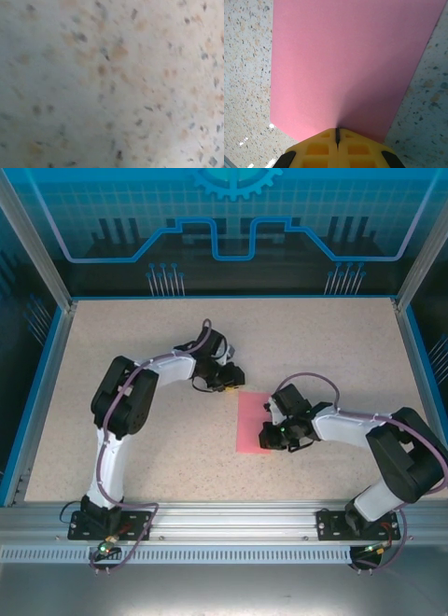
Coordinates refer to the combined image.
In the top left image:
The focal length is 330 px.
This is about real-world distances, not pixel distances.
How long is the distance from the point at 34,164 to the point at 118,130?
24 mm

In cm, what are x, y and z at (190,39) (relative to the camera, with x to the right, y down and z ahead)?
(2.4, -1.3, 10.1)

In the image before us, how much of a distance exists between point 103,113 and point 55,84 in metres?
0.016

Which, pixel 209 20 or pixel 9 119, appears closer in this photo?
pixel 9 119

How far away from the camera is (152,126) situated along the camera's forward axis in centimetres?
9.7

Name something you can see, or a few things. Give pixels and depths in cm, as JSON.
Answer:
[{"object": "counter", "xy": [112, 37], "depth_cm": 8.5}]

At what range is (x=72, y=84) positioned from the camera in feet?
0.262

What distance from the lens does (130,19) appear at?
0.087m

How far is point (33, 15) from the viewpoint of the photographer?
2.84 inches

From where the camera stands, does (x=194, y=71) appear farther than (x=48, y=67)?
Yes

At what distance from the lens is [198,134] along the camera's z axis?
110mm

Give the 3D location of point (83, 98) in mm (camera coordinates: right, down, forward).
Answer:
(-7, 4, 82)

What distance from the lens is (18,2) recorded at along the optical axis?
0.070 metres

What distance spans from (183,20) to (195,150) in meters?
0.044

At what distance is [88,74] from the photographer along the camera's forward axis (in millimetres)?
82

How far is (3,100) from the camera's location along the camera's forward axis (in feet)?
0.233

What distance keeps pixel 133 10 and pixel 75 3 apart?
1.7 cm
